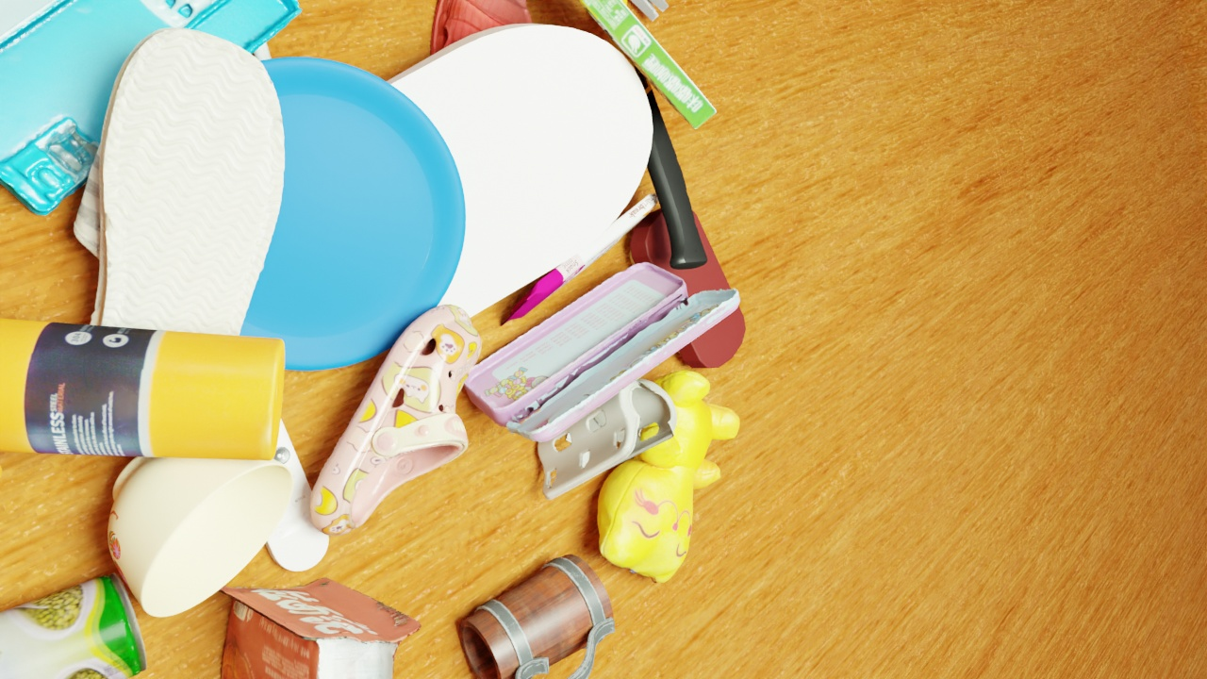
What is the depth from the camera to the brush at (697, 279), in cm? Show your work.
Edges: (652, 213), (725, 363)
Real size across the view: about 17.2 cm
Size in the image = sqrt((725 - 652)^2 + (363 - 213)^2) = 167 px
Focal length: about 870 px
Distance from the camera = focal length * real size / size in the image = 870 * 17.2 / 167 = 89.6 cm
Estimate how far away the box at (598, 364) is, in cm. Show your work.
Edges: (465, 389), (737, 292)
Real size across the view: about 24.2 cm
Size in the image = sqrt((737 - 465)^2 + (389 - 292)^2) = 289 px
Distance from the camera = focal length * real size / size in the image = 870 * 24.2 / 289 = 72.9 cm
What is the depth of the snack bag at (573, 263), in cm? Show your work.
Edges: (505, 319), (657, 200)
Real size across the view: about 17.8 cm
Size in the image = sqrt((657 - 505)^2 + (319 - 200)^2) = 193 px
Distance from the camera = focal length * real size / size in the image = 870 * 17.8 / 193 = 80.2 cm
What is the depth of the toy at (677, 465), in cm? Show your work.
Edges: (704, 376), (621, 567)
Real size across the view: about 20.0 cm
Size in the image = sqrt((704 - 621)^2 + (567 - 376)^2) = 208 px
Distance from the camera = focal length * real size / size in the image = 870 * 20.0 / 208 = 83.7 cm
